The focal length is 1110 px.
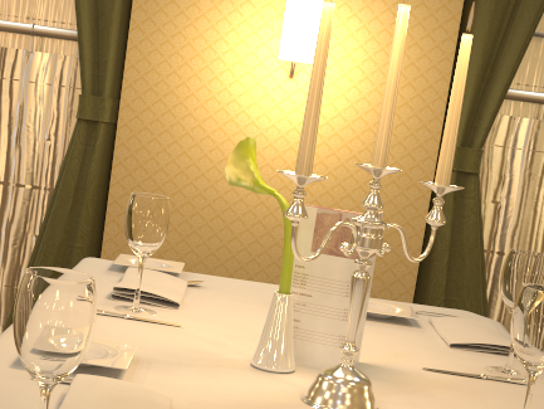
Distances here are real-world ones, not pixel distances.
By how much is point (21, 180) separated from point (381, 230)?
8.34 feet

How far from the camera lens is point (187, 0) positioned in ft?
12.3

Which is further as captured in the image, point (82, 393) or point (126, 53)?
point (126, 53)

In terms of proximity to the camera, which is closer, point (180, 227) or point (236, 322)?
point (236, 322)

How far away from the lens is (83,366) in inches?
66.1

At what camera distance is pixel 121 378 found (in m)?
1.65

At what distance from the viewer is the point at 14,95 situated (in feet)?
12.9

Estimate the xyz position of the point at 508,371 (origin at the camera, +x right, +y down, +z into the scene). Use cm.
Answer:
(44, 31, 210)

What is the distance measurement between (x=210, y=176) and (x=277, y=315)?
199cm

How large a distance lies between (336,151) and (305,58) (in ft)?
1.47

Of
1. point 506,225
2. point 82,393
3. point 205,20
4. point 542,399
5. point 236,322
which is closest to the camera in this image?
point 82,393

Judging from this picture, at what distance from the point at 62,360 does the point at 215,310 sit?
1155mm

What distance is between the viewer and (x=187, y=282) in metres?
2.54

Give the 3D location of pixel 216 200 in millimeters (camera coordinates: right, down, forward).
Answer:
(-190, -12, 3806)

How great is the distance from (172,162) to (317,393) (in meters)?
2.21

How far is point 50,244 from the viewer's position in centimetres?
383

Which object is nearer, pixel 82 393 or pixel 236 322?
pixel 82 393

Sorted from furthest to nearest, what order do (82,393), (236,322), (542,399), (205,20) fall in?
(205,20)
(236,322)
(542,399)
(82,393)

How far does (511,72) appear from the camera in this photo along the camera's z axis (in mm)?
3806

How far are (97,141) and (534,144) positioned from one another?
152 centimetres

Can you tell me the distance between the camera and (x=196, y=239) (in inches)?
150

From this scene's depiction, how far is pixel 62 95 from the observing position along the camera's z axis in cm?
395

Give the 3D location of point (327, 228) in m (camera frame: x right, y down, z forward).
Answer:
(0.09, 0.04, 1.89)
